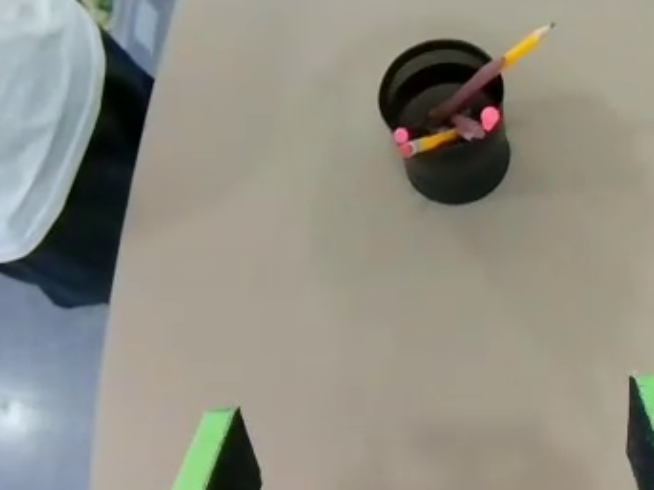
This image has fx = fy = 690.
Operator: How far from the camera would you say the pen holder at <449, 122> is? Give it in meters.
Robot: around 0.427 meters
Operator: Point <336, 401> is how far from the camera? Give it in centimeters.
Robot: around 49.8 centimeters
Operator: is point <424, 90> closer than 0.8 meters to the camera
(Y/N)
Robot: Y
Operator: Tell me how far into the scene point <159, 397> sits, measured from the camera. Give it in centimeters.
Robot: around 53.9 centimeters
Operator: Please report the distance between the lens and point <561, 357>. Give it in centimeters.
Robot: around 45.9 centimeters
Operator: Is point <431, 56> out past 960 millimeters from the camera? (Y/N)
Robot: N
